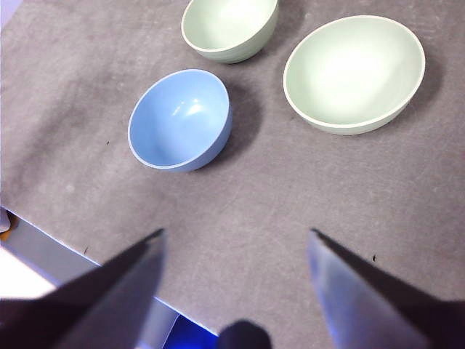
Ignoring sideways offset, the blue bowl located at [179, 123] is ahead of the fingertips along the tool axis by 33.3cm.
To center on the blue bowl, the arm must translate left.
